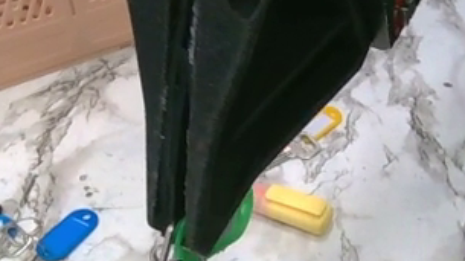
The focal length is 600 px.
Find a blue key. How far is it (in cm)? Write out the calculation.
Position in the image: (72, 232)
Edges: (43, 259), (91, 211)
Apparent size = √((91 − 43)² + (259 − 211)²) = 68 px
Real size ≈ 4.6 cm
Distance = focal length × real size / apparent size = 600 × 4.6 / 68 = 40.6 cm
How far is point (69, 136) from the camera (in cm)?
46.6
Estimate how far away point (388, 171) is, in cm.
44.0
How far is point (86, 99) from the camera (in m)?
0.498
